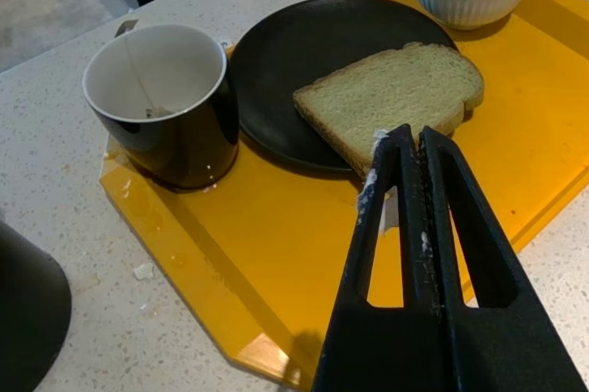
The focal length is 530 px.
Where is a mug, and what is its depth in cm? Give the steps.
Position in the image: (156, 78)
Endpoints: (118, 31), (229, 168)
Span in pixels = √((229 - 118)² + (168 - 31)²) = 176 px
Actual span ≈ 11.9 cm
Distance from the camera = focal length · actual span / span in pixels = 530 · 11.9 / 176 = 35.8 cm
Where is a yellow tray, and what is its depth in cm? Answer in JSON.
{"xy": [246, 240], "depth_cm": 37.7}
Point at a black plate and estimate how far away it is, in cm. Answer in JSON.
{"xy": [324, 31], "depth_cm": 48.7}
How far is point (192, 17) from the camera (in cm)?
51.5
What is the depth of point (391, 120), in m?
0.40
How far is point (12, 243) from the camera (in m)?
0.30
